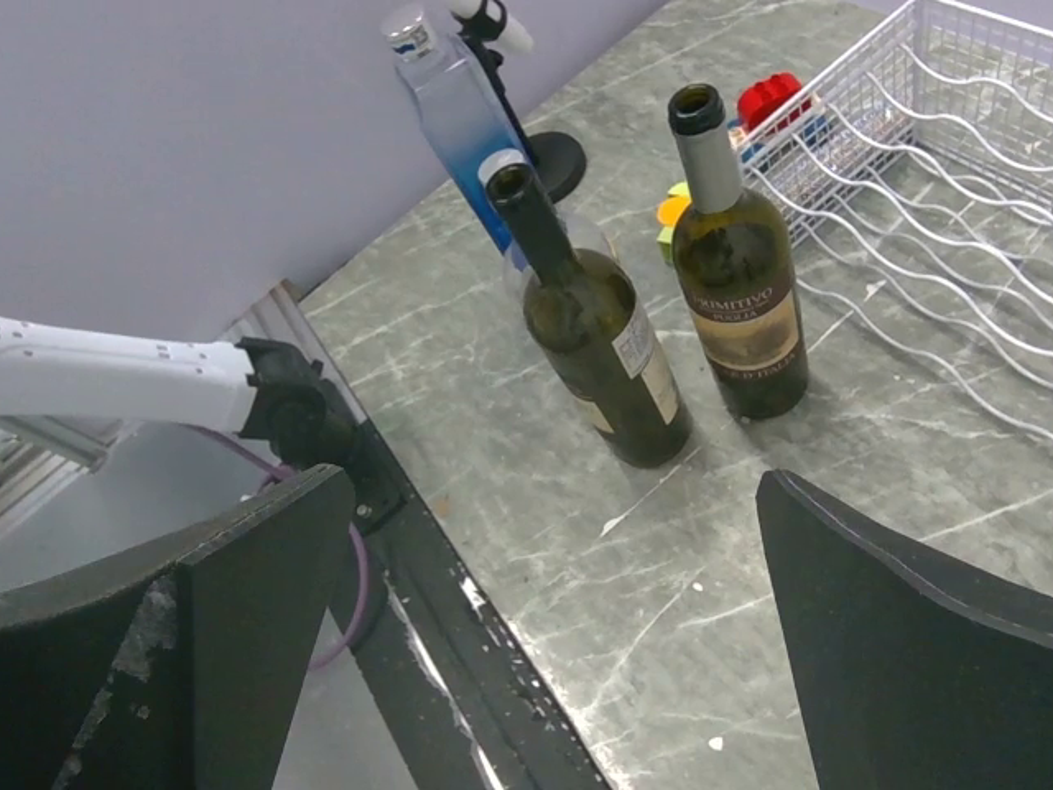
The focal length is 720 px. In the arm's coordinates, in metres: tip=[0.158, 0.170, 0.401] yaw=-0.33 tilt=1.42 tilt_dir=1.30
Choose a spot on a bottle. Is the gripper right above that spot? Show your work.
Bottle: pixel (731, 247)
Where the gripper would land: (786, 714)
Gap right in the picture ≈ 0.025 m, after correcting for the viewing angle (in raw pixels, the point is left of the landing spot)
Gap up in the picture ≈ 0.232 m
Picture right, in the arm's axes = (cos(yaw), sin(yaw)) = (cos(-0.33), sin(-0.33)) = (0.946, -0.324)
Picture up, in the arm's axes = (-sin(yaw), cos(yaw)) = (0.324, 0.946)
Move = gap right * picture right + gap up * picture up = 0.025 * (0.946, -0.324) + 0.232 * (0.324, 0.946) = (0.099, 0.211) m
New position = tip + move = (0.158, 0.170) + (0.099, 0.211) = (0.257, 0.381) m
Distance to move = sqrt(0.099^2 + 0.211^2) = 0.233 m
Lined up (within 0.02 m)? 0.233 >= 0.02, so no
